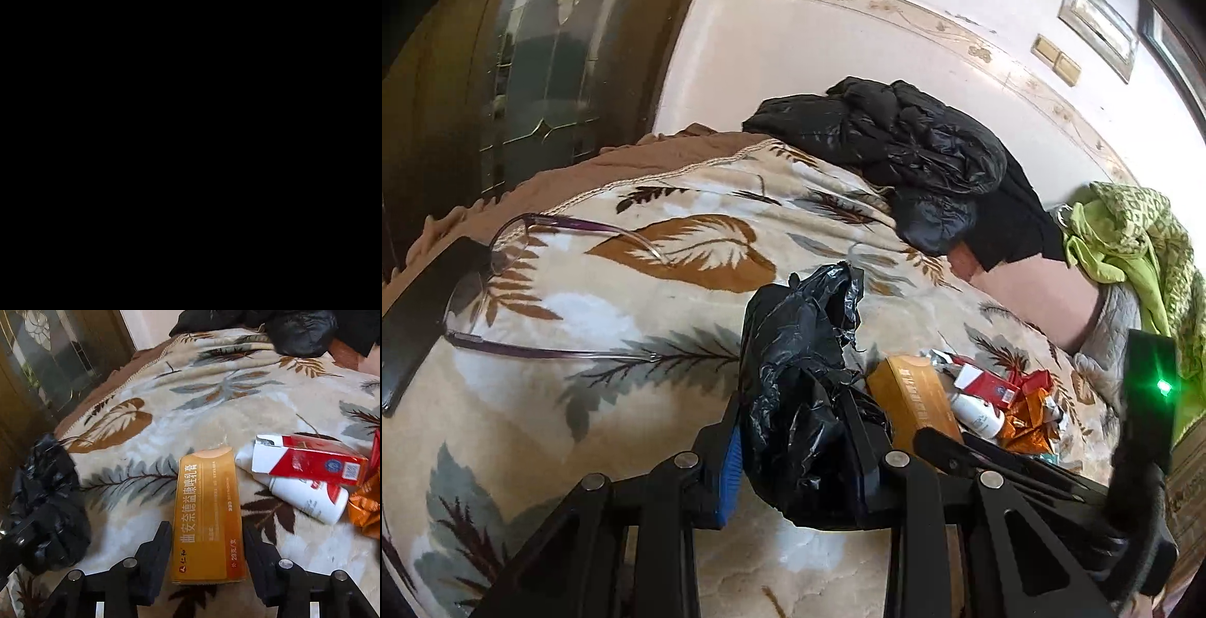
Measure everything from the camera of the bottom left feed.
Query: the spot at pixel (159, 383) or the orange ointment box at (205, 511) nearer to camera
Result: the orange ointment box at (205, 511)
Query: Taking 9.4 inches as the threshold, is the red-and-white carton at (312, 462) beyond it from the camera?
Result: no
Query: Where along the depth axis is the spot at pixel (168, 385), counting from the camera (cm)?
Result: approx. 32.9 centimeters
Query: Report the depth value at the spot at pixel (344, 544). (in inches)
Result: approx. 4.0 inches
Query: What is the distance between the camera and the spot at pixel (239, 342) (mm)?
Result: approx. 381 millimeters
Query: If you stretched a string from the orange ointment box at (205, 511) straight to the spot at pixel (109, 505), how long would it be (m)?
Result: approx. 0.113 meters
